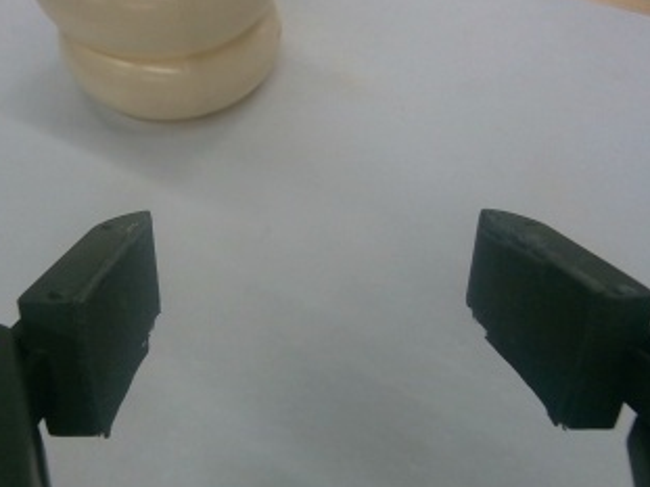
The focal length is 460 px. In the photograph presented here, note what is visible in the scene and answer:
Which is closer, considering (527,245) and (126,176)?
(527,245)

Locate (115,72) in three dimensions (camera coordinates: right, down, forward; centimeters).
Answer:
(-8.4, -6.9, 17.5)

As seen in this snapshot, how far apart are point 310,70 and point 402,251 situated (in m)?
0.113

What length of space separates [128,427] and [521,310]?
122 mm

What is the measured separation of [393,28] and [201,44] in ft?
0.436

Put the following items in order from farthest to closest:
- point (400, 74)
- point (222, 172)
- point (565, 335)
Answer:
point (400, 74) → point (222, 172) → point (565, 335)

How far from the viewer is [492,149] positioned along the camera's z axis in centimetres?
22.0

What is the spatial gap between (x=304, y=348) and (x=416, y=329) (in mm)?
42

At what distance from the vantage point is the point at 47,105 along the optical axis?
8.05 inches

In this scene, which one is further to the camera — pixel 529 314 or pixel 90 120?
pixel 90 120

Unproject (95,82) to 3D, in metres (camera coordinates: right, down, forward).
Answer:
(-0.097, -0.068, 0.182)

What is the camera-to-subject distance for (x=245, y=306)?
16.7 centimetres

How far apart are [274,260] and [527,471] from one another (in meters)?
0.110

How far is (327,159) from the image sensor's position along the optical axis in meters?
0.207

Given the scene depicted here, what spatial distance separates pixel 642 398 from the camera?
7.4cm

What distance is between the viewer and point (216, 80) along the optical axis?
0.187 metres

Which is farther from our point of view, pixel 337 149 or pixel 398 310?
pixel 337 149

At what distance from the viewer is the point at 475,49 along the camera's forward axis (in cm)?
25.6

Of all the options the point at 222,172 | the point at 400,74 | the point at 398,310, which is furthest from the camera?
the point at 400,74

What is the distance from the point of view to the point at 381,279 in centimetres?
17.9

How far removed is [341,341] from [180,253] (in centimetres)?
7.1

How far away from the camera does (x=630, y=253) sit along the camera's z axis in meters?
0.198

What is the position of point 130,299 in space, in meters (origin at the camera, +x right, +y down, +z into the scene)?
(-0.036, 0.011, 0.082)
